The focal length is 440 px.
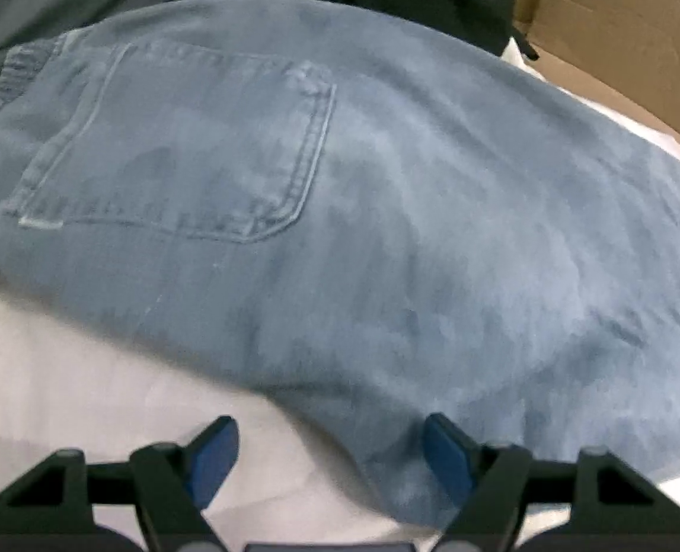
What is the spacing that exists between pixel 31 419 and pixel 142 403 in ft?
0.18

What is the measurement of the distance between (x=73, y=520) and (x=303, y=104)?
21.4 cm

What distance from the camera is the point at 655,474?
140 mm

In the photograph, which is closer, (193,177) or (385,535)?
(385,535)

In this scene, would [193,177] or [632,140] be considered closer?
[193,177]

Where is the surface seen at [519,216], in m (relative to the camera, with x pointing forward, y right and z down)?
(0.213, 0.091, -0.031)

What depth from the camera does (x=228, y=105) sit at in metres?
0.22

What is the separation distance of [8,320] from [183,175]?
115mm

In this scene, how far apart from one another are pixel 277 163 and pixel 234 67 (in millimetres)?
77

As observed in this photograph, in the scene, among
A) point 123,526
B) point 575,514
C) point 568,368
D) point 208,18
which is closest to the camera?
point 575,514

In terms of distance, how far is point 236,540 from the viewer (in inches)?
5.14

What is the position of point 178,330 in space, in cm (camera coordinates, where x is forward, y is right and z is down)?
(16.1, -6.2, 2.0)

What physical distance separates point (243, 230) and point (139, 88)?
11.6 centimetres

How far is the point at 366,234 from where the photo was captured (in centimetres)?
18.5

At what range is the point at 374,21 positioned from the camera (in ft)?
0.80

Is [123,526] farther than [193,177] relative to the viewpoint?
No

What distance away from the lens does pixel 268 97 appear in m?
0.22

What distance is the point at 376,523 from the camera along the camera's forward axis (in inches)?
5.46

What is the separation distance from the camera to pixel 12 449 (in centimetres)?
14.0

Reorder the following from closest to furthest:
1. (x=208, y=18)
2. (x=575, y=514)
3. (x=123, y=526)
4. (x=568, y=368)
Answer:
(x=575, y=514) < (x=123, y=526) < (x=568, y=368) < (x=208, y=18)

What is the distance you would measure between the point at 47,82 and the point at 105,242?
5.02 inches

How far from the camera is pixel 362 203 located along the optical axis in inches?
7.60

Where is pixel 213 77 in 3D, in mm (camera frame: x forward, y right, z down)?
(224, -69, -112)
